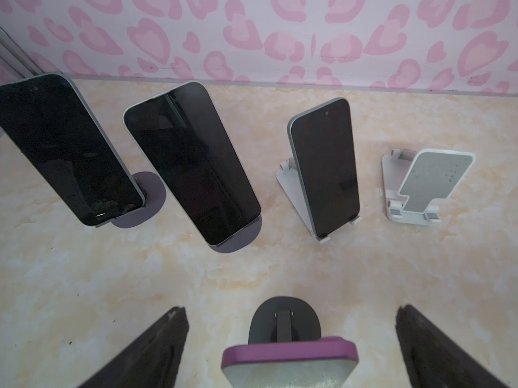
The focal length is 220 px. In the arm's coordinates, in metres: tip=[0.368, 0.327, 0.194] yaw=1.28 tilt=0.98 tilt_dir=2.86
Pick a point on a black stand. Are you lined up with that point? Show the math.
Black stand: pixel (286, 321)
Going straight down, the gripper lands at: (292, 324)
Error right in the image ≈ -0.007 m
Error up in the image ≈ 0.002 m
Image right, in the arm's axes = (cos(yaw), sin(yaw)) = (cos(1.28), sin(1.28)) = (0.287, 0.958)
Image up, in the arm's axes = (-sin(yaw), cos(yaw)) = (-0.958, 0.287)
Move = error right * image right + error up * image up = -0.007 * (0.287, 0.958) + 0.002 * (-0.958, 0.287) = (-0.004, -0.006) m
Goal = tip + move = (0.368, 0.327) + (-0.004, -0.006) = (0.364, 0.321) m
Length of the move = sqrt((-0.004)^2 + (-0.006)^2) = 0.007 m
Lined up (within 0.02 m)? 0.007 < 0.02, so yes
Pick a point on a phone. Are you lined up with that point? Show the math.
Phone: pixel (42, 113)
Going straight down, the gripper lands at: (292, 324)
Error right in the image ≈ -0.240 m
Error up in the image ≈ 0.162 m
Image right, in the arm's axes = (cos(yaw), sin(yaw)) = (cos(1.28), sin(1.28)) = (0.287, 0.958)
Image up, in the arm's axes = (-sin(yaw), cos(yaw)) = (-0.958, 0.287)
Move = error right * image right + error up * image up = -0.240 * (0.287, 0.958) + 0.162 * (-0.958, 0.287) = (-0.224, -0.183) m
Goal = tip + move = (0.368, 0.327) + (-0.224, -0.183) = (0.144, 0.144) m
Length of the move = sqrt((-0.224)^2 + (-0.183)^2) = 0.289 m
Lined up (within 0.02 m)? 0.289 >= 0.02, so no
